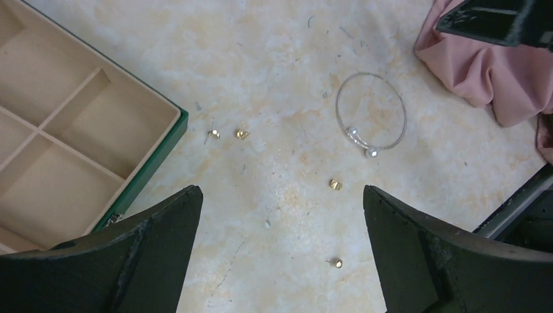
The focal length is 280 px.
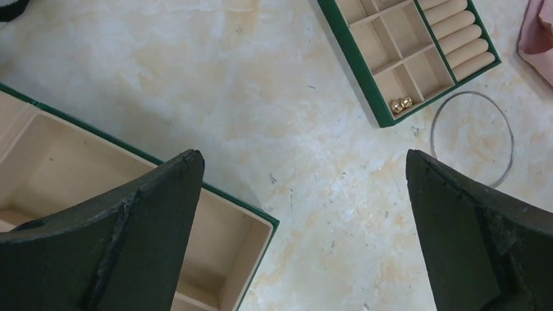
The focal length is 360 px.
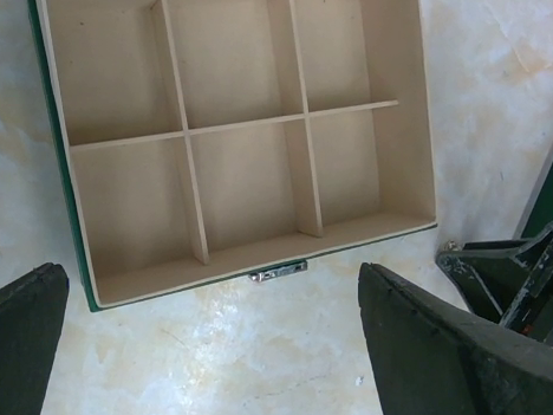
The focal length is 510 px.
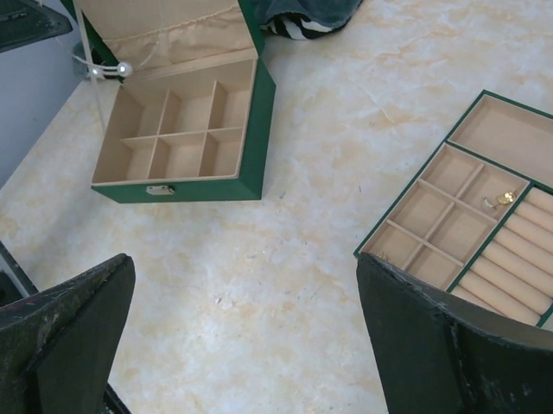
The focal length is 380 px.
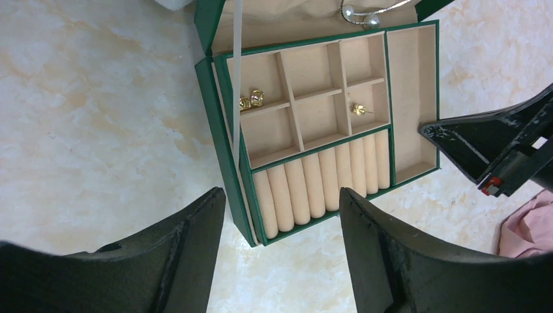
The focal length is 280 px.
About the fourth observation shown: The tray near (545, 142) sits fourteen inches from the gripper's fingertips.
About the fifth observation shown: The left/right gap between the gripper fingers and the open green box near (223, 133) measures two inches left.
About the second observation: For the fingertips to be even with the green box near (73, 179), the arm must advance two inches.
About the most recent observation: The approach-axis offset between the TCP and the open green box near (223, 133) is three inches.
